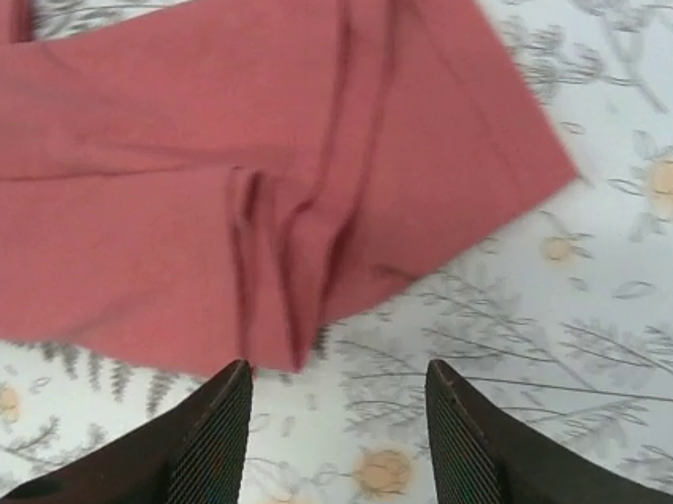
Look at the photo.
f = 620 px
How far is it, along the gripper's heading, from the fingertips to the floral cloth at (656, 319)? around 5 cm
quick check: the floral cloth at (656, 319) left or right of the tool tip right
